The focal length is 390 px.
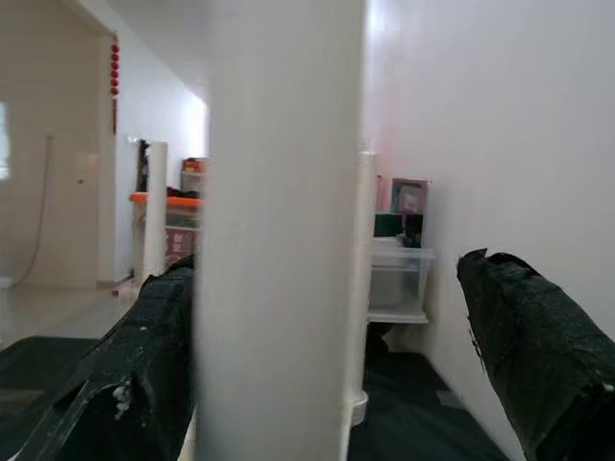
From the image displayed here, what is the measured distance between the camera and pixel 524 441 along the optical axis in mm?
70

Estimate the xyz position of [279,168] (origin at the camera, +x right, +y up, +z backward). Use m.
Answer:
(-0.005, 0.009, -0.062)

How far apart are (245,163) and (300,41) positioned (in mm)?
21

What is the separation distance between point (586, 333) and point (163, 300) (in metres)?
0.073

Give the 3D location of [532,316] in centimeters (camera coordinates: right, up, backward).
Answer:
(4.0, -1.6, -7.0)

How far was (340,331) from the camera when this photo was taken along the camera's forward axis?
0.066m

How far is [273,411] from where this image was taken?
0.067 meters

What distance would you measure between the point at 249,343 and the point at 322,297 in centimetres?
1.5

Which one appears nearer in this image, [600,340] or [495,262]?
[600,340]

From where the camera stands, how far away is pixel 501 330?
0.256 ft

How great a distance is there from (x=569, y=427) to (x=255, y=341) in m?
0.052

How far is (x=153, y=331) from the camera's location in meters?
0.064

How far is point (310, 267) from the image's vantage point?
0.063 meters

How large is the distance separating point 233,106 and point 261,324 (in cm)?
3.6

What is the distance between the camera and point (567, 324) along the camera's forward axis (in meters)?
0.065

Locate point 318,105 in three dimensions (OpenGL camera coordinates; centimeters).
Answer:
(0.2, 1.9, -6.1)

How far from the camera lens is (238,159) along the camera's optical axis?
0.063m

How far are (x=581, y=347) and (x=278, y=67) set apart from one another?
0.065 meters

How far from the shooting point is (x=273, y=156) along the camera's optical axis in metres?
0.062

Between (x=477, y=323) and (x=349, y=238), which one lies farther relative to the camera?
(x=477, y=323)

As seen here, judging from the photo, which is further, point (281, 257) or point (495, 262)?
point (495, 262)
